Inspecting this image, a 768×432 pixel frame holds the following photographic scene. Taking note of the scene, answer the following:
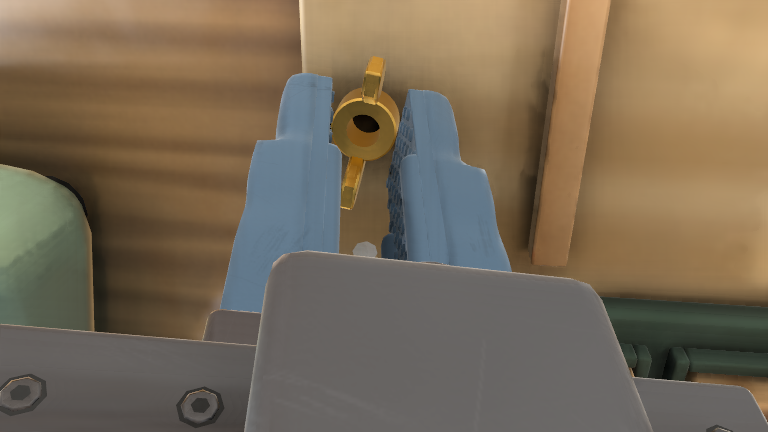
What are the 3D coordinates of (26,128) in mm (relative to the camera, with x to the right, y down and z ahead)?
(-115, -28, 204)

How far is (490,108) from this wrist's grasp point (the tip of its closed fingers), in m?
0.036

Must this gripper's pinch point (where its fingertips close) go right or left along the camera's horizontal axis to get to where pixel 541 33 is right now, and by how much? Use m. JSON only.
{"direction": "right", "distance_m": 0.045}

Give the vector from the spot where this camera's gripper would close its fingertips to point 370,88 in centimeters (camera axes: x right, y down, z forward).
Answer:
(0.2, -0.9, -0.9)

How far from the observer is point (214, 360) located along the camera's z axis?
0.234 ft

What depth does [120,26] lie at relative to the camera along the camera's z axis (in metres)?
0.186

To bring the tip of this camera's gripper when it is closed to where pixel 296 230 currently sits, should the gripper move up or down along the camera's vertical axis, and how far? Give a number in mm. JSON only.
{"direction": "down", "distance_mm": 23}

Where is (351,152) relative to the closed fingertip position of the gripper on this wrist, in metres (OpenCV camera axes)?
(-0.003, 0.004, 0.008)

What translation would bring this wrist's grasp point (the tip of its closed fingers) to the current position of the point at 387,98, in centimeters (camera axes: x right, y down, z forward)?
(0.6, -1.0, 0.9)

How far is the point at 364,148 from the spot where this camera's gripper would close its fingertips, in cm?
0.8

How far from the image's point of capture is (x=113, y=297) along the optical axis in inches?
9.11

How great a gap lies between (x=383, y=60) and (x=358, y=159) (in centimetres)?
2.8

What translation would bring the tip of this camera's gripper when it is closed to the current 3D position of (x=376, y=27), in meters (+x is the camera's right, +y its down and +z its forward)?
(0.004, -0.027, 0.004)

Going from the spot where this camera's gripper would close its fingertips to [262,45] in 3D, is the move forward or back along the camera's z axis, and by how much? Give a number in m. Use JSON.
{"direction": "forward", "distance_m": 0.027}

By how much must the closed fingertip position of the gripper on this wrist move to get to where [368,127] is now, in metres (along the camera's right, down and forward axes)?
(0.001, -0.003, 0.017)

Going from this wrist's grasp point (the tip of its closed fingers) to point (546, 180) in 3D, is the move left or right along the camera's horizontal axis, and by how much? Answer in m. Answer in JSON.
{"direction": "right", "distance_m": 0.048}

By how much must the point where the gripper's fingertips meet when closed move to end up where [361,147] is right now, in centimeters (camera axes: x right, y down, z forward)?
(0.0, 0.3, 0.8)

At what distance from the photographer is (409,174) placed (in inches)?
4.87
